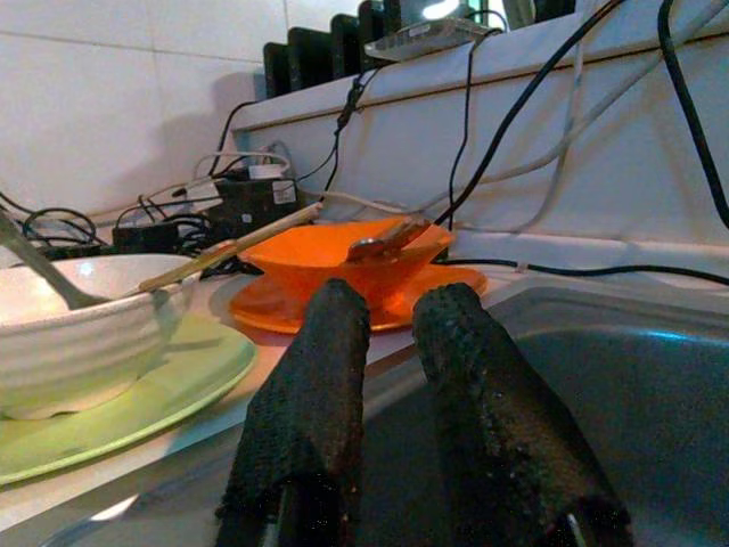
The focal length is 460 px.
1. Compute the depth of the surface at 442,67 in camera coordinates.
About 49.5 cm.
2. Distance of the surface at 295,411 relative to the surface at 23,512?
Around 17.9 cm.
3. Could you tell me how far apart the surface at 442,67 and the surface at 711,301 really are?
Around 33.5 cm, point to point.
4. What's the distance to the surface at 295,411 from the camera position?
6.2 cm from the camera.
5. The surface at 98,332 is how far from the camera?
The depth is 20.9 cm.
6. Tell me how far into the scene the surface at 50,220 sits, measured from the camera.
Looks like 68.1 cm.
7. Depth to the surface at 23,512, please.
I'd say 17.4 cm.
